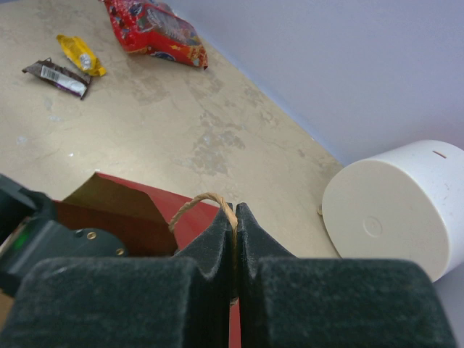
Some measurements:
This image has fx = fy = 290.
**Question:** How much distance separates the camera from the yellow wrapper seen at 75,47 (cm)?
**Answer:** 58.8cm

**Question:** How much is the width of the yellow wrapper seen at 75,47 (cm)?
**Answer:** 4.5cm

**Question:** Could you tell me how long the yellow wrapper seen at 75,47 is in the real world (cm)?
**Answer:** 11.8cm

